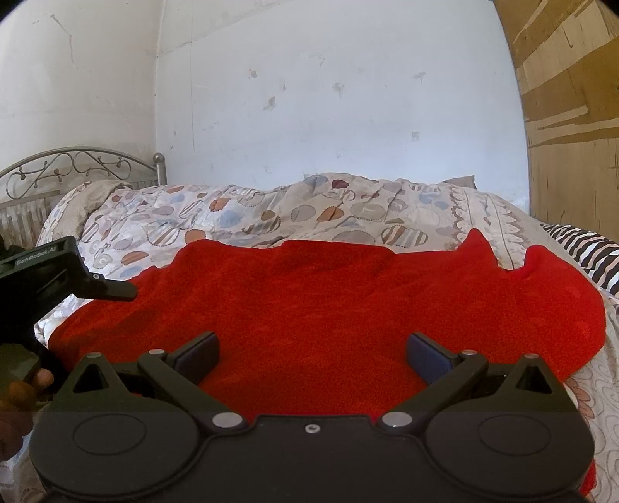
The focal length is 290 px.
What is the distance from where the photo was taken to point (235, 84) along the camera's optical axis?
1467 millimetres

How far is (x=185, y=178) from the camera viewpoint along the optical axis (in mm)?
1766

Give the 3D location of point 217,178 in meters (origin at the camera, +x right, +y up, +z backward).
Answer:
(-0.597, 0.550, -1.686)

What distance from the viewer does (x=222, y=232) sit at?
602mm

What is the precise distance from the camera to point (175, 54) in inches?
59.61

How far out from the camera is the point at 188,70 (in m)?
1.526

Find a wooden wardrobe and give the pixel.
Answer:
[573, 116]

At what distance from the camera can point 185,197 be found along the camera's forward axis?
79.7 cm

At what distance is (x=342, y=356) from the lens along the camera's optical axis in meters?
0.144

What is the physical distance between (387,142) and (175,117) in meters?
1.431

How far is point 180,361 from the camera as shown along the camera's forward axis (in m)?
0.092

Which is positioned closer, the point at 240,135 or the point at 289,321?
the point at 289,321

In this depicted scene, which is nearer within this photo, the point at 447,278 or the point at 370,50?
the point at 447,278

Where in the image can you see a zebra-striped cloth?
[580,252]

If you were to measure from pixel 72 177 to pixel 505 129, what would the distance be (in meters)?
2.290

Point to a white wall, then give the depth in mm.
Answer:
[329,97], 1338 mm

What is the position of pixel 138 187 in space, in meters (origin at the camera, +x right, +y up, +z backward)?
(-1.152, 0.527, -1.611)

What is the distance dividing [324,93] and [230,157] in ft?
2.202

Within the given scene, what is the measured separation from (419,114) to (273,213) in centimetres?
105.9

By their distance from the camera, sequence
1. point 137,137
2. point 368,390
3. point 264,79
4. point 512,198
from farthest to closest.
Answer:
point 137,137 > point 264,79 > point 512,198 > point 368,390

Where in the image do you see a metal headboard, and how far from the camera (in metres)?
(77, 166), 1.158 metres
